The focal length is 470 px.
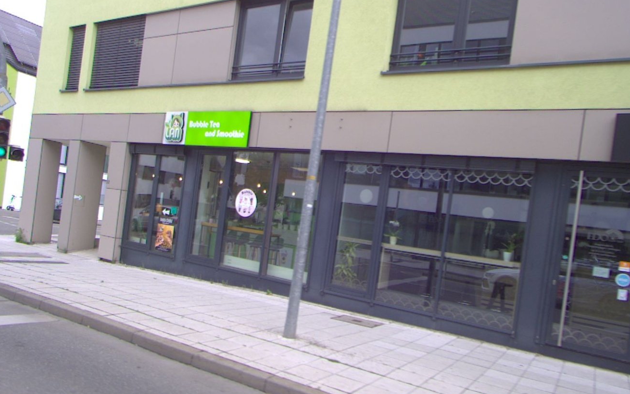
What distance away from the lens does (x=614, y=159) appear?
22.4 feet

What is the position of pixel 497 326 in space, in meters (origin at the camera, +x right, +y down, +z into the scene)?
(3.01, 2.05, 7.70)

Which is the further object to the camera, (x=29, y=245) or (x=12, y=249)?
(x=29, y=245)

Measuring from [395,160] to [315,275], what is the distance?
273 cm

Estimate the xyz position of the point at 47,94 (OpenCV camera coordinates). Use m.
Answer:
(-8.38, -3.07, 15.13)

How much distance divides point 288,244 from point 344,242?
89.7 inches

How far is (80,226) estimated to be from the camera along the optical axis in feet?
46.1

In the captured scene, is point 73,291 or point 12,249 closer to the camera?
point 73,291

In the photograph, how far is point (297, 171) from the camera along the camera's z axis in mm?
14288

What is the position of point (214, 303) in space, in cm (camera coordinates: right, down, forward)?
(-175, 178, 811)

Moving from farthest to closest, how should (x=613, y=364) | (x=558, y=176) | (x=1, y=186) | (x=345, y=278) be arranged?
(x=1, y=186) → (x=345, y=278) → (x=558, y=176) → (x=613, y=364)

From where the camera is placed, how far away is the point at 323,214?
31.5ft

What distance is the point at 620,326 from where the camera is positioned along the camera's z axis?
28.3 ft

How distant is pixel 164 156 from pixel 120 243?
8.71 feet

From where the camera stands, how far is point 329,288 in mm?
9314

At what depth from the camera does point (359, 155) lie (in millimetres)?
9164

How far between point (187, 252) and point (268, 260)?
2460 mm

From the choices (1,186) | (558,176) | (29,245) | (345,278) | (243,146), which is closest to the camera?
(558,176)

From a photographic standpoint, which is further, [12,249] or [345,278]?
[12,249]

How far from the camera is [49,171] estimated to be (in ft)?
49.8

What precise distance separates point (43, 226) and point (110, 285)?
8033 millimetres

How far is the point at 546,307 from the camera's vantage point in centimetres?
729

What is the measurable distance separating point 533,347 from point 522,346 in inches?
6.0
